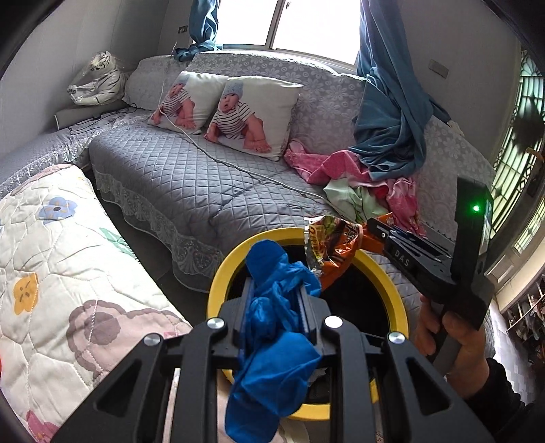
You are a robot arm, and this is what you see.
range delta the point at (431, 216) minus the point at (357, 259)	17 inches
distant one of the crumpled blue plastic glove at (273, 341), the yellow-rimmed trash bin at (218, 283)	The yellow-rimmed trash bin
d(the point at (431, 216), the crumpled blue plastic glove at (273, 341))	39 inches
